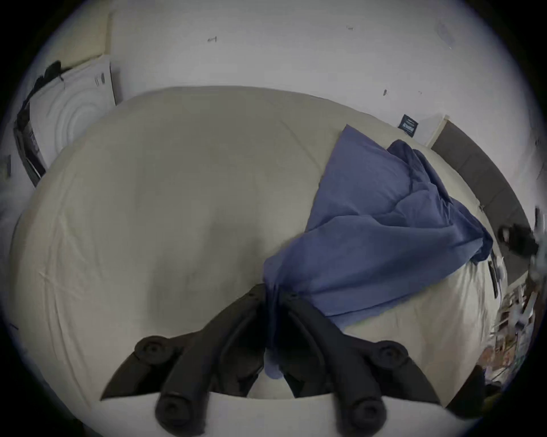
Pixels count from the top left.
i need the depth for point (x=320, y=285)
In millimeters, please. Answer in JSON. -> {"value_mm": 118}
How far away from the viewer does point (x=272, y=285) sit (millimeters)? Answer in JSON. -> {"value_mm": 106}
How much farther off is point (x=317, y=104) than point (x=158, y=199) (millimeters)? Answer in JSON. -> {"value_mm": 347}
